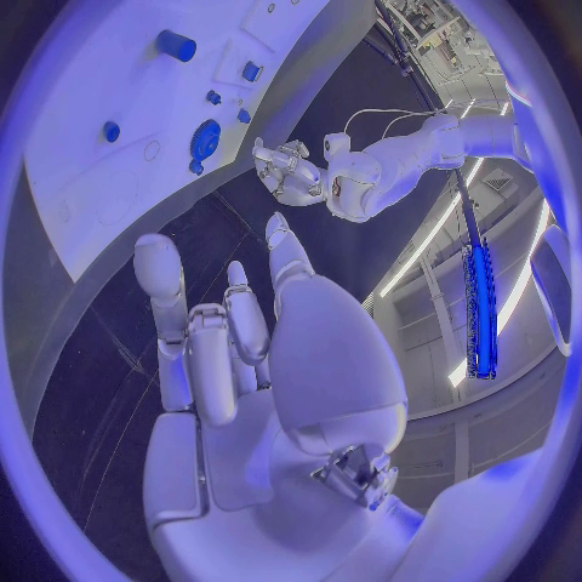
The estimated depth of the spot at 194,246 from the camera is 78.2cm.
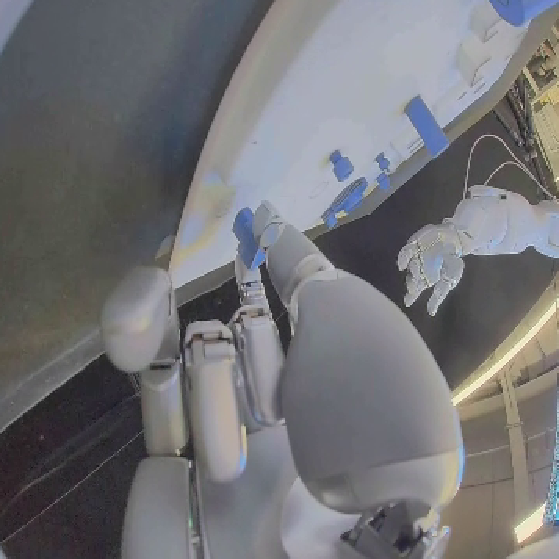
The estimated depth of the spot at 259,190 from the camera is 13.4cm.
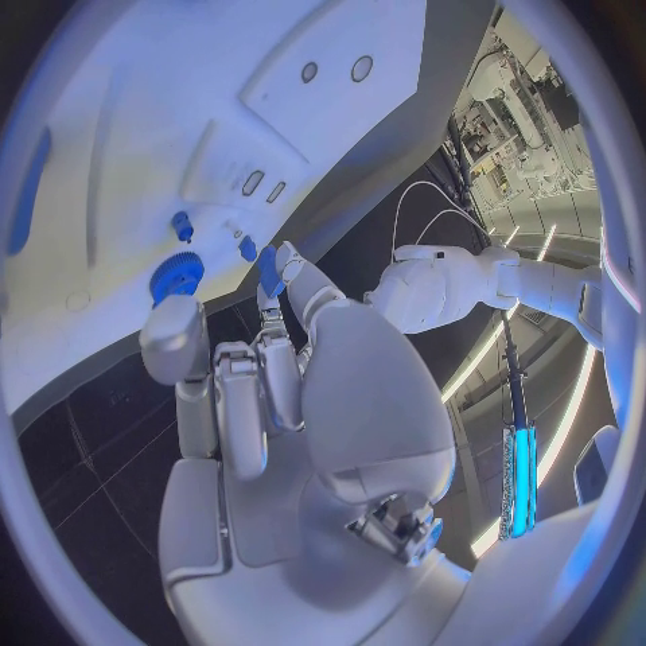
The estimated depth of the spot at 342,218 from the camera is 43.2cm.
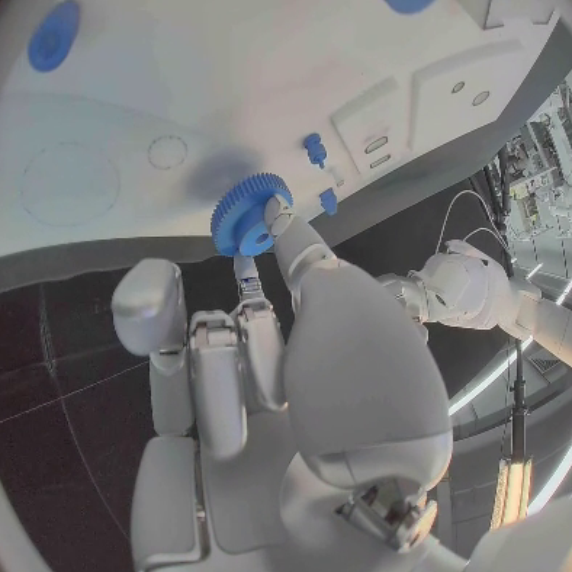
The estimated depth of the spot at 192,215 from the camera is 16.5cm.
